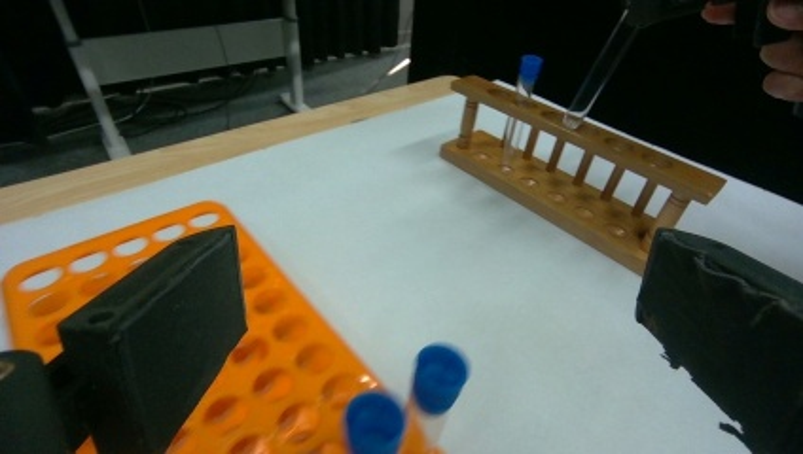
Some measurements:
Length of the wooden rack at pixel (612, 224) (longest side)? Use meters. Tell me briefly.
I'd say 0.213 m.
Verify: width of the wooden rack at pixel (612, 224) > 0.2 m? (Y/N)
N
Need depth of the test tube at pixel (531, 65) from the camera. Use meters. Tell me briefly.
It's about 0.341 m away.
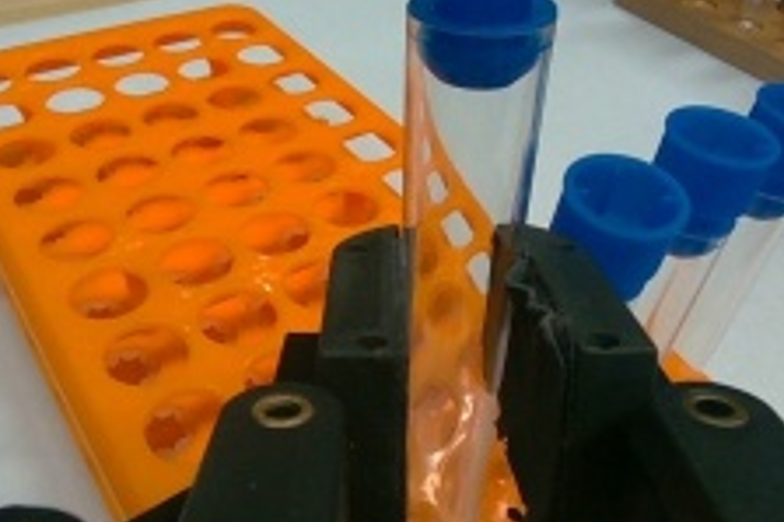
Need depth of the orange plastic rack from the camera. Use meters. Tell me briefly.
It's about 0.223 m away.
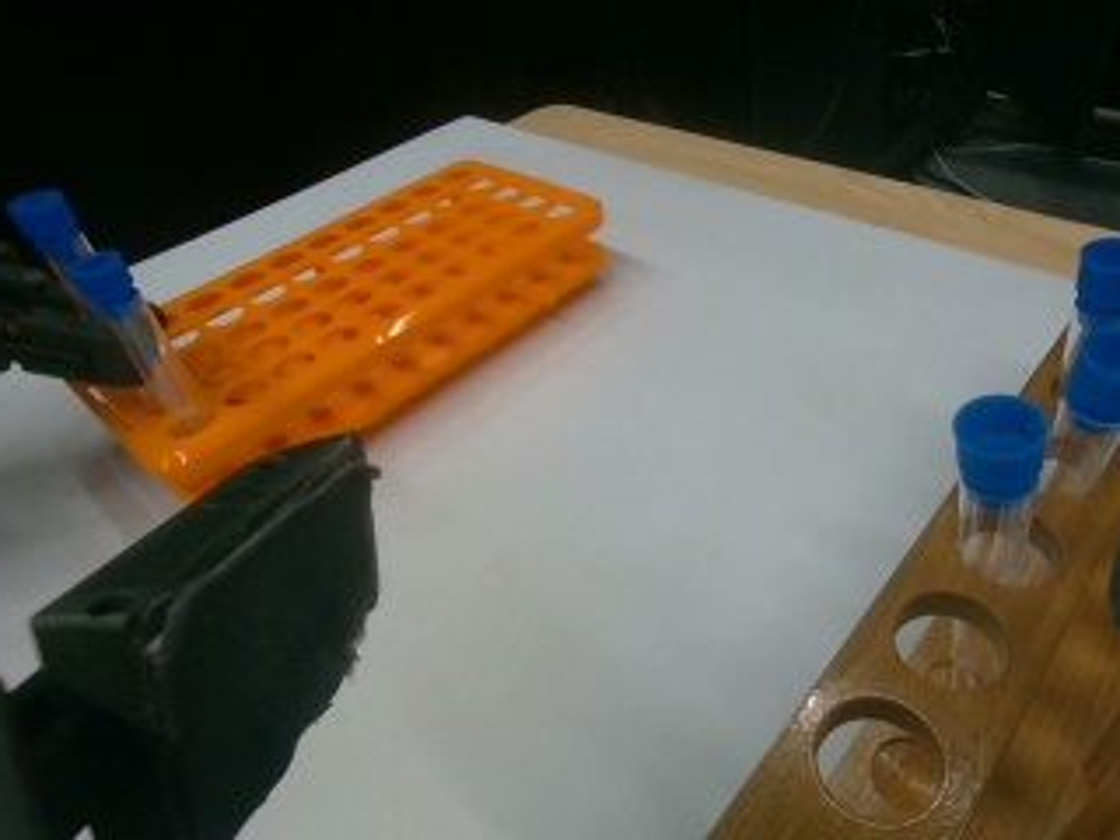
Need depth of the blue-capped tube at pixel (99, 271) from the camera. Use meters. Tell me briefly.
It's about 0.246 m away.
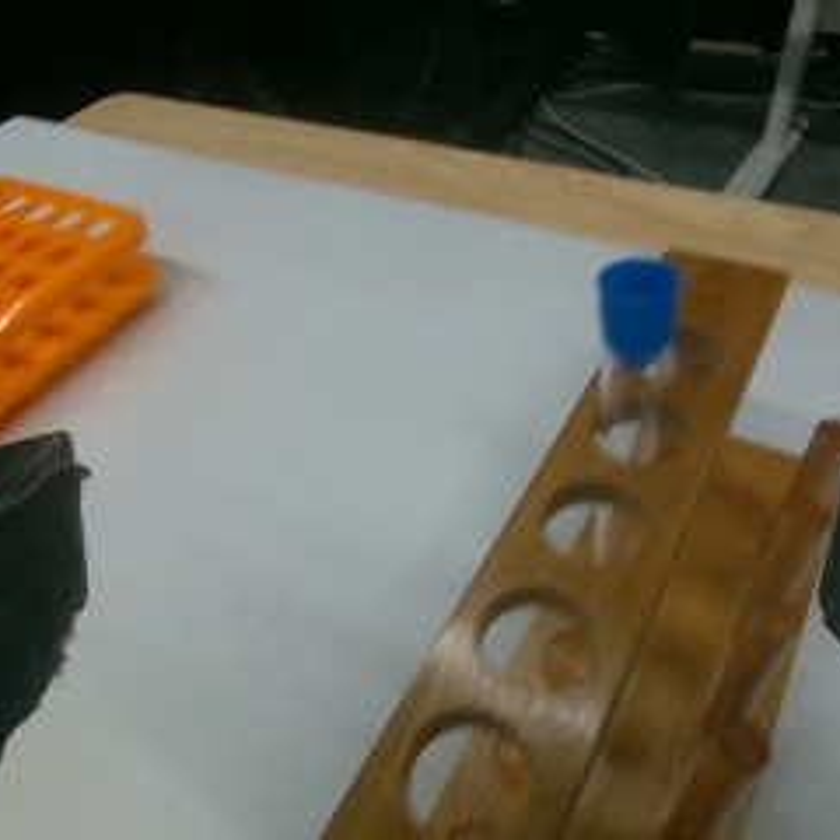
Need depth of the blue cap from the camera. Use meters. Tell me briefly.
It's about 0.153 m away.
